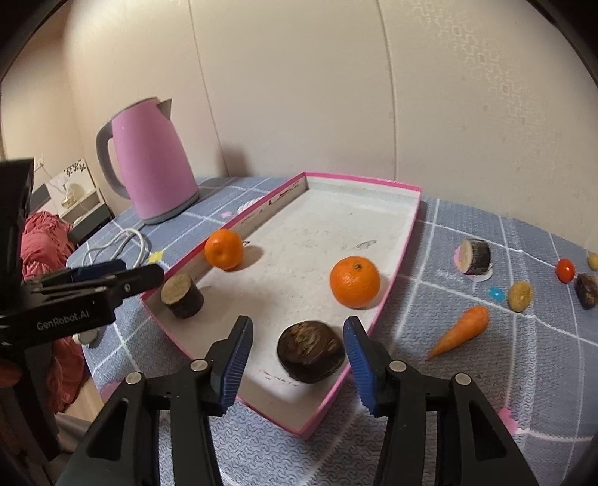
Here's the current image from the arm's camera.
<question>From the camera's point of view, how much farther is the pink-rimmed white tray at pixel 336,209 than the carrot at pixel 461,331?</question>
<answer>6.7 inches</answer>
<question>I want the one farther from the camera, the pink kettle at pixel 153,164 or the dark cut stub at pixel 182,290.</question>
<answer>the pink kettle</answer>
<question>am i right that the spot at pixel 433,196 is further from camera than the spot at pixel 359,356</question>
<answer>yes</answer>
<question>Say whether the spot at pixel 164,394 sits closer to the lens than the spot at pixel 277,103 does.</question>
<answer>yes</answer>
